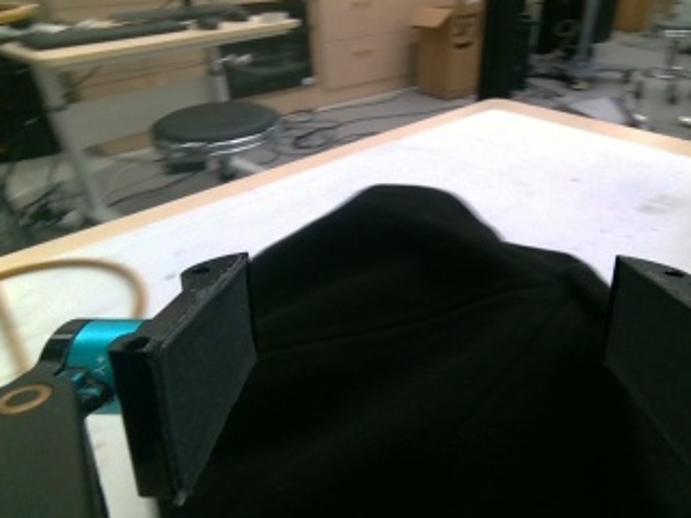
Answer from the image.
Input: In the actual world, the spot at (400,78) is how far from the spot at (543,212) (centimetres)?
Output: Around 308.9 cm
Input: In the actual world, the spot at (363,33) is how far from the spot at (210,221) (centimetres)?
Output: Around 288.1 cm
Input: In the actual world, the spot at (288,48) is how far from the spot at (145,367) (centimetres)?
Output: Around 289.7 cm
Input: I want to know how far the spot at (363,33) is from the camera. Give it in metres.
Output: Around 2.931 m
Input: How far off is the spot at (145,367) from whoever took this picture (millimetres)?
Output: Around 67 mm
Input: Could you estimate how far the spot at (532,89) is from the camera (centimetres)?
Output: Around 324.4 cm
